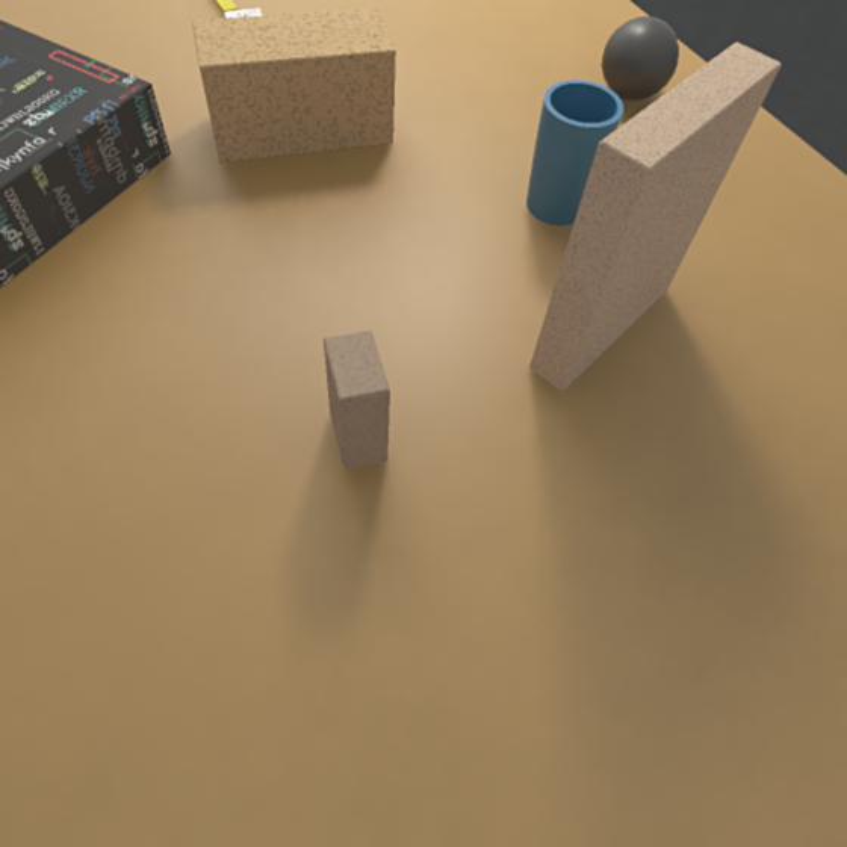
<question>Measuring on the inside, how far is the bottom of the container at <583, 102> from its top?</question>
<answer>7 centimetres</answer>
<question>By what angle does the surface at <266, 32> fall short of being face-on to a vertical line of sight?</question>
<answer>0°</answer>
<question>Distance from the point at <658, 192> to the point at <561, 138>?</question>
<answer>14 centimetres</answer>
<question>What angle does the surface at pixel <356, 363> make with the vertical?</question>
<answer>90°</answer>
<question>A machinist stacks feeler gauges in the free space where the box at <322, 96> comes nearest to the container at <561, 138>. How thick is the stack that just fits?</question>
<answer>10 centimetres</answer>
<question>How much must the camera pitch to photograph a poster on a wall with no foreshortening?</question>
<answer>57°</answer>
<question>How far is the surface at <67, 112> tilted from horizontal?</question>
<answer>0°</answer>
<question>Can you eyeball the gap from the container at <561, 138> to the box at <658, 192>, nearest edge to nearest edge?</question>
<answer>5 centimetres</answer>
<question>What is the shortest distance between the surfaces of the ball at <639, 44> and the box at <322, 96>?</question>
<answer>17 centimetres</answer>
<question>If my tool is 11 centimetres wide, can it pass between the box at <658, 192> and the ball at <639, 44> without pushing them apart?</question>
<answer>yes</answer>
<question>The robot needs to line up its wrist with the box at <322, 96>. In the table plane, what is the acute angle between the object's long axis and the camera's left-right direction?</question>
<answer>15°</answer>
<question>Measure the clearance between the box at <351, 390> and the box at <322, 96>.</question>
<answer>22 centimetres</answer>
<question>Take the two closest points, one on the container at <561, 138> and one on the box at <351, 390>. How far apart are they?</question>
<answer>19 centimetres</answer>
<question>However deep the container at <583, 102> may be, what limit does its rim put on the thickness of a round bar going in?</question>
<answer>4 centimetres</answer>
